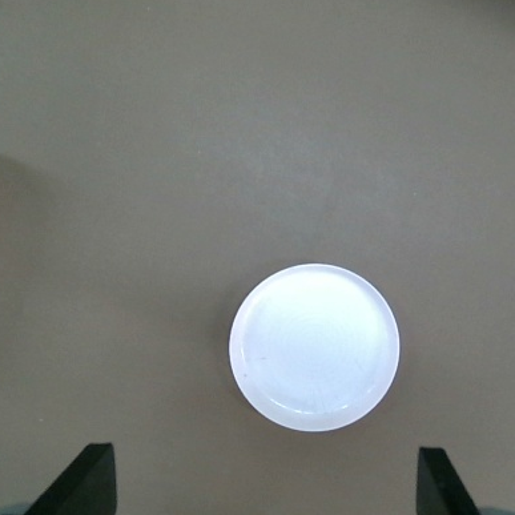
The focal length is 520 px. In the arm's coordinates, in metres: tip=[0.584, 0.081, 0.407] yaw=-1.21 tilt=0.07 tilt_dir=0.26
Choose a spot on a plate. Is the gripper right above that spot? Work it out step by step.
Plate: at (316, 336)
Where the gripper would land: (289, 310)
Offset right in the picture ≈ 0.028 m
Offset up in the picture ≈ -0.030 m
Picture right, in the arm's axes = (cos(yaw), sin(yaw)) = (cos(-1.21), sin(-1.21)) = (0.353, -0.936)
Picture up, in the arm's axes = (-sin(yaw), cos(yaw)) = (0.936, 0.353)
Move = offset right · picture right + offset up · picture up = 0.028 · (0.353, -0.936) + (-0.030) · (0.936, 0.353) = (-0.018, -0.037) m
Goal = tip + move = (0.584, 0.081) + (-0.018, -0.037) = (0.566, 0.044) m
Length of the move = √((-0.018)² + (-0.037)²) = 0.041 m
Lined up (within 0.02 m)? 0.041 ≥ 0.02, so no
